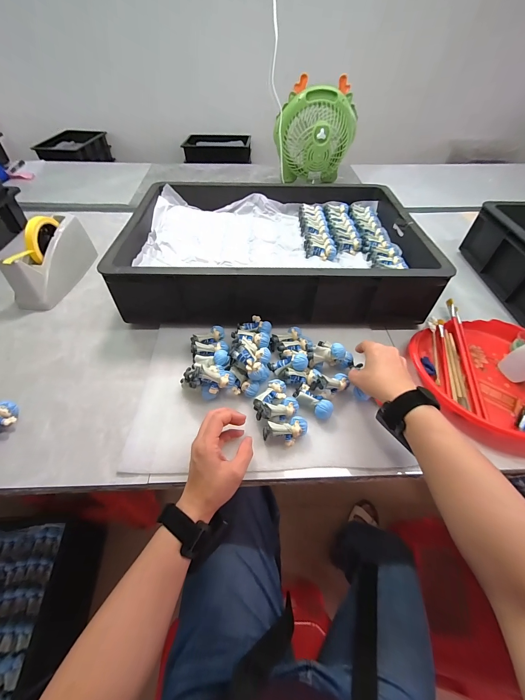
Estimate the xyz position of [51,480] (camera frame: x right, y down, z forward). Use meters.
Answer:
(-0.274, 0.170, 0.366)

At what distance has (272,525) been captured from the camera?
533mm

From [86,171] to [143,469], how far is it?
119.9 cm

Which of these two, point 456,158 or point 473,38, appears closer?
point 473,38

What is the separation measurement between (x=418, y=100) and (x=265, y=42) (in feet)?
3.387

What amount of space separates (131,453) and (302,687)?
14.46 inches

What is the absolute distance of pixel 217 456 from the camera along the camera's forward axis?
0.327m

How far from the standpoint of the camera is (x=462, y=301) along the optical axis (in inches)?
23.89

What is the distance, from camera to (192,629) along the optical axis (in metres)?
0.403

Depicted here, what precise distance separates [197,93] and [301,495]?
2511 mm

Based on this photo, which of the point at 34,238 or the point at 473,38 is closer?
the point at 34,238

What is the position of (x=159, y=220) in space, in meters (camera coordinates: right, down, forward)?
(-0.232, -0.292, 0.633)

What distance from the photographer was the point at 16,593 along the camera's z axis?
28.53 inches

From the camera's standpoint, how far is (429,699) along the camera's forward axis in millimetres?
388

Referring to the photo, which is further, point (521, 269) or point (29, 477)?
point (521, 269)

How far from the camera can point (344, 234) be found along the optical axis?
0.627m

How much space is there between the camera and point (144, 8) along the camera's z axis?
1.677 meters

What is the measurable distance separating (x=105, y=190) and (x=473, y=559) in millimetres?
1304

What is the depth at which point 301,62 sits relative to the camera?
1.750 metres

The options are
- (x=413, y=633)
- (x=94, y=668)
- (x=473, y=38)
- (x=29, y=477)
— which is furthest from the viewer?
(x=473, y=38)

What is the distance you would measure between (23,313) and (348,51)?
2.333 meters

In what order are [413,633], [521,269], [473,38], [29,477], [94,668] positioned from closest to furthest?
1. [94,668]
2. [29,477]
3. [413,633]
4. [521,269]
5. [473,38]

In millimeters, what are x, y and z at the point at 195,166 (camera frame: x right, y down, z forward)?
(-263, -719, 1100)
